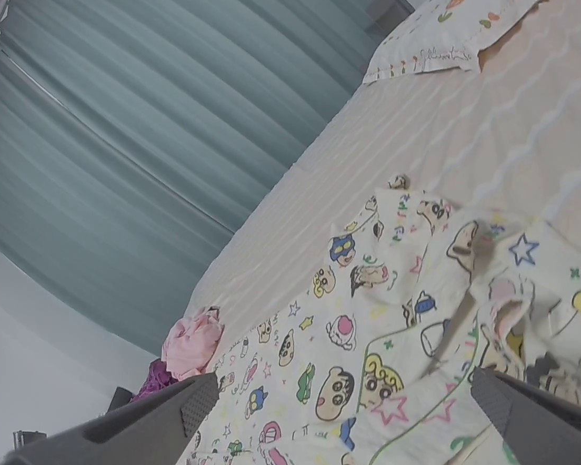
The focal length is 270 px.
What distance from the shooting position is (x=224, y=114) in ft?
4.983

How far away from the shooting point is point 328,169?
732 millimetres

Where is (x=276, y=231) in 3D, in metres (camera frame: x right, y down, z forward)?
(-0.043, -0.001, 0.809)

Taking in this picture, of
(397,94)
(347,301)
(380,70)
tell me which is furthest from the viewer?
(380,70)

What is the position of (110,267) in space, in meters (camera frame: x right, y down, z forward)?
(-1.426, 0.258, 1.975)

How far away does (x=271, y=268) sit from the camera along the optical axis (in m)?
0.629

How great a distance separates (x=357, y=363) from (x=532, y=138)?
282 millimetres

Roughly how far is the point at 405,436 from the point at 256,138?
161.9 cm

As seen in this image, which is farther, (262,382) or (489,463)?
(262,382)

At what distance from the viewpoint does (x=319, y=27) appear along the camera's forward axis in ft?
4.323

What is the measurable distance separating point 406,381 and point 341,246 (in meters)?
0.213

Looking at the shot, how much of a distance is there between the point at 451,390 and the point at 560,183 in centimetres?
18.1

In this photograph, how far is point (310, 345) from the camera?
309mm

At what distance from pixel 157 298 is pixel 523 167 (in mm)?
2384

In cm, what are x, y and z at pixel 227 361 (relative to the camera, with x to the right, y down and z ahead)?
(-13.0, 25.1, 50.9)

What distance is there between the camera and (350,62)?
1.403 meters

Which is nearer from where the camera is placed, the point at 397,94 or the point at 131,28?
the point at 397,94

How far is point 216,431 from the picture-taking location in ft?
1.273

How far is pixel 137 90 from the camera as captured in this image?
4.736 feet

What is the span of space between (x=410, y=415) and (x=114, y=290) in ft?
8.191

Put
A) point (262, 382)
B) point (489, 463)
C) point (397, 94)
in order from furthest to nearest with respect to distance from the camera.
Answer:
point (397, 94), point (262, 382), point (489, 463)

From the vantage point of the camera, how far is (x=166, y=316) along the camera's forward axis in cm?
219.2

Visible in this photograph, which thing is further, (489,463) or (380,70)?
(380,70)
